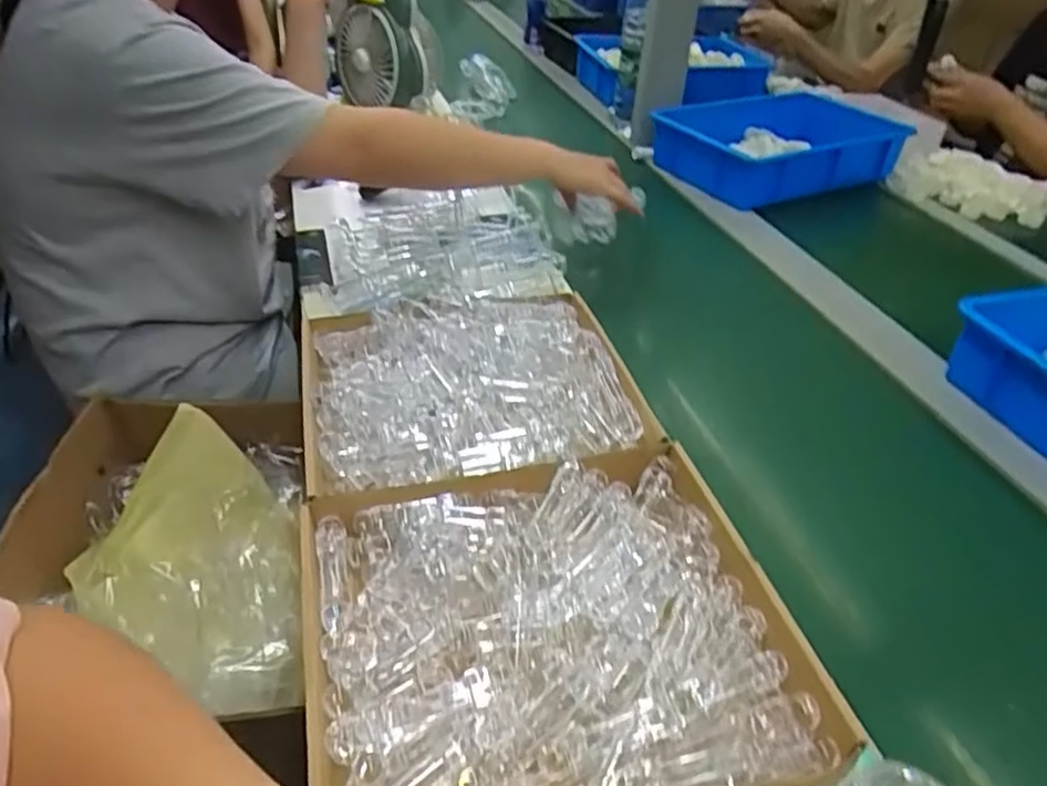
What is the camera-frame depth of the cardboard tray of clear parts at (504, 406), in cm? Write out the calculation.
Edges: (314, 417), (632, 379)
Actual span across the view ≈ 30.6 cm
Span in pixels = sqrt((632 - 314)^2 + (417 - 379)^2) = 320 px
Focal length ≈ 710 px
Distance = focal length * actual span / span in pixels = 710 * 30.6 / 320 = 67.9 cm
